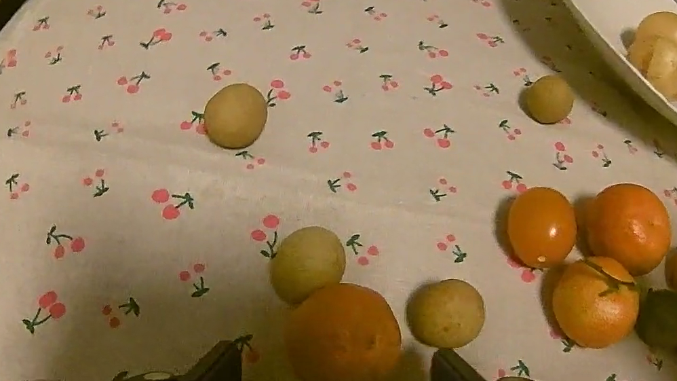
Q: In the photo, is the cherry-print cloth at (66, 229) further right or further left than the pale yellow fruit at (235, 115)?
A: left
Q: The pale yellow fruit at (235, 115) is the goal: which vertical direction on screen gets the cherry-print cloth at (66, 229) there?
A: up
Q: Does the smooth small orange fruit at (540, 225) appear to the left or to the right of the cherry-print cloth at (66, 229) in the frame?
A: right
